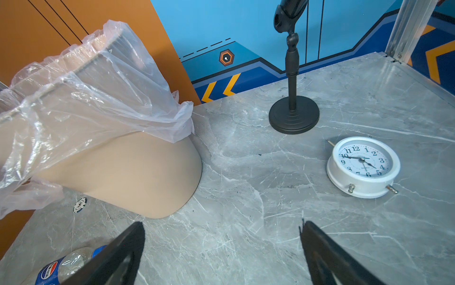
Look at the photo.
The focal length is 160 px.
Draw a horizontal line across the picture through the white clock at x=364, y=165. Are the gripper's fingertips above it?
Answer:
No
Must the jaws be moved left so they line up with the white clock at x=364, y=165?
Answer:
No
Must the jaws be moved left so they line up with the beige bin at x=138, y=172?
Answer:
Yes
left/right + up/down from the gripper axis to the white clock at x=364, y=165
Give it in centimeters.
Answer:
Right by 22 cm and down by 6 cm
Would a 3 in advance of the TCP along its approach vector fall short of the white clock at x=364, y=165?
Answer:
Yes
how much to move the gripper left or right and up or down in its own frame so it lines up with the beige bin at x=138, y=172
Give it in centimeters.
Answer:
Left by 12 cm and down by 7 cm
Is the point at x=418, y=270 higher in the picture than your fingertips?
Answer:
No
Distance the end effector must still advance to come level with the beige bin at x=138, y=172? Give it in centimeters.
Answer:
13 cm
